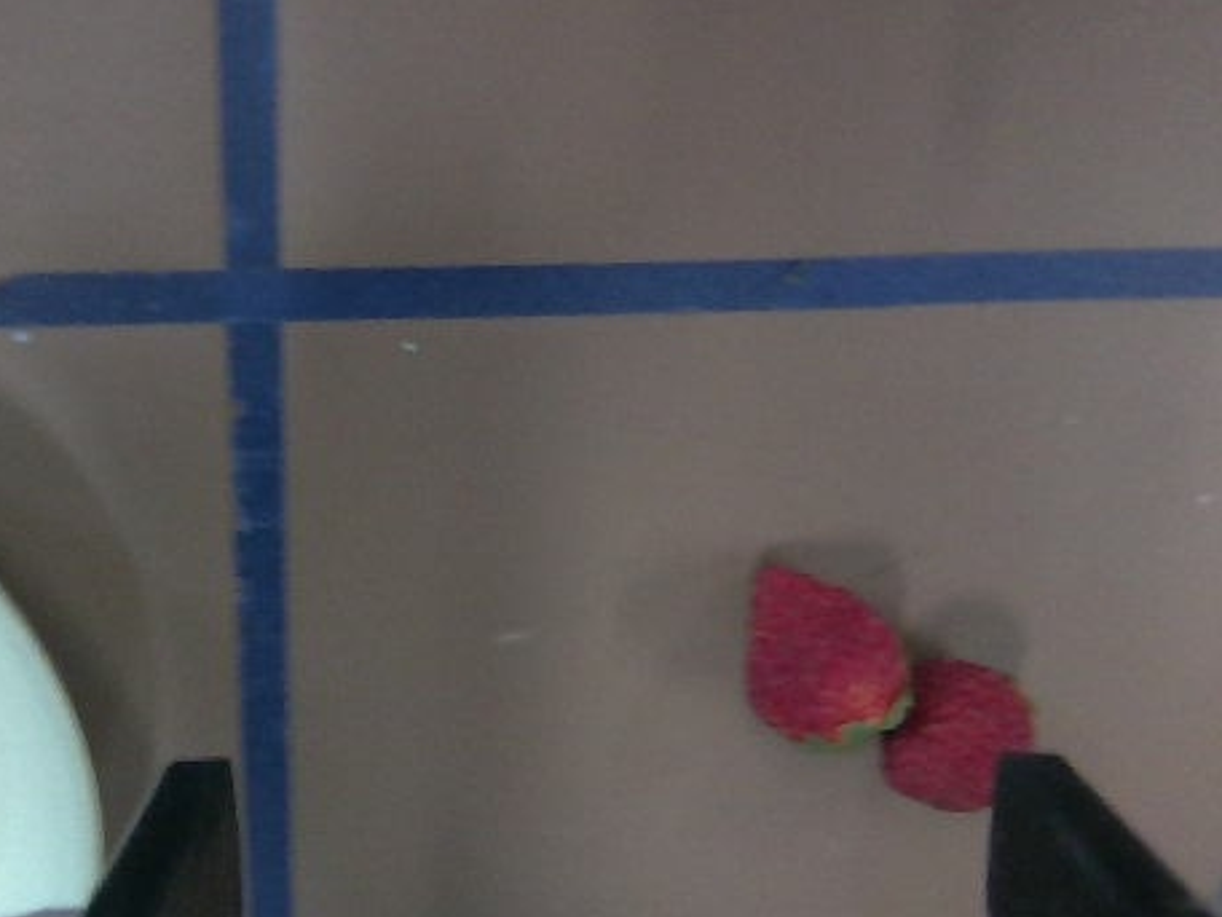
Input: If a spotlight crossed the photo starting at the left edge, would it light the strawberry at pixel column 829, row 674 after or before lighting the centre?
a. after b. before
Output: a
Input: In which direction, right or left, would the strawberry at pixel column 829, row 674 travel across the frame if it were taken away from the middle?
a. left b. right
Output: b
